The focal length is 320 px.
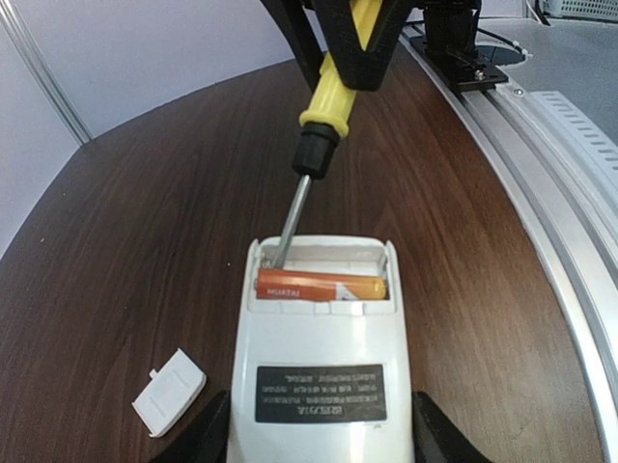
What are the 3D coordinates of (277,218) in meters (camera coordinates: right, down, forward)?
(-0.029, -0.016, 0.235)

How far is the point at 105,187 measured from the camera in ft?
1.239

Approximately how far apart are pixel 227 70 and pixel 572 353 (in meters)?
0.650

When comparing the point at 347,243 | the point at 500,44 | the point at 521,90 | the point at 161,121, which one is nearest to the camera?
the point at 347,243

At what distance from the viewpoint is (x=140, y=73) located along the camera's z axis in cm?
54.3

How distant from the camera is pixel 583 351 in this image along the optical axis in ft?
0.383

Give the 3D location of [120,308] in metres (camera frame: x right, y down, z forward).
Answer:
(-0.154, 0.053, 0.220)

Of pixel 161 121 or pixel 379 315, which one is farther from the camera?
pixel 161 121

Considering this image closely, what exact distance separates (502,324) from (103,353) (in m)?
0.259

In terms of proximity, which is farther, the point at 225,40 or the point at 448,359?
the point at 225,40

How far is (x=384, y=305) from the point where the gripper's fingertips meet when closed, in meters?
0.039

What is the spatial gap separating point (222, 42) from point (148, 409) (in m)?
0.589

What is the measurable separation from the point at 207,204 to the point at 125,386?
16.4cm

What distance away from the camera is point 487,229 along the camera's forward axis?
18.0cm

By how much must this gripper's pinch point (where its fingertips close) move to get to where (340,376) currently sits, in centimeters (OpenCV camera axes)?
(0.6, -1.4, -0.6)

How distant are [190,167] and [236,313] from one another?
206mm

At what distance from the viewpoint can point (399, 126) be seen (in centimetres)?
27.2

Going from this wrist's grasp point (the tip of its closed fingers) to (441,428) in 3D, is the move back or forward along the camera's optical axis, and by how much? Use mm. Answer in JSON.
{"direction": "back", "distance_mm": 23}

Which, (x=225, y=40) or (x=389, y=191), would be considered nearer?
(x=389, y=191)

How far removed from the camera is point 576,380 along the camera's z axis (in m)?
0.110

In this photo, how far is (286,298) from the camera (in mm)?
104

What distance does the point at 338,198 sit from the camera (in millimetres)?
232

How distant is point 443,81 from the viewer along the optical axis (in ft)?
1.020

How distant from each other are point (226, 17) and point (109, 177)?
34.4 centimetres

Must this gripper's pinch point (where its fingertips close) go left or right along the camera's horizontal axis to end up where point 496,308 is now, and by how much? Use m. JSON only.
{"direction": "right", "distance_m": 0.091}

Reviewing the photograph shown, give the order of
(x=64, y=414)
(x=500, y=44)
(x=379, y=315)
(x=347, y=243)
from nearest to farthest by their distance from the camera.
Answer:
(x=379, y=315)
(x=347, y=243)
(x=64, y=414)
(x=500, y=44)

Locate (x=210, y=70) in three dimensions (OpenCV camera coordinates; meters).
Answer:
(-0.208, -0.331, 0.550)
